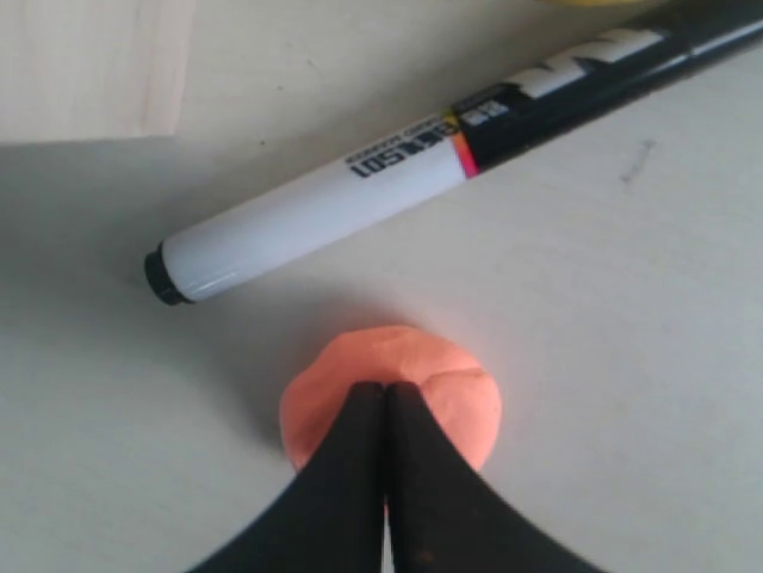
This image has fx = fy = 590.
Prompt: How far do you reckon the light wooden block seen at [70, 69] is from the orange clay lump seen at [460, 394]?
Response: 9.1 cm.

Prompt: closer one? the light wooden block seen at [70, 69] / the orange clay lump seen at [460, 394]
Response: The light wooden block.

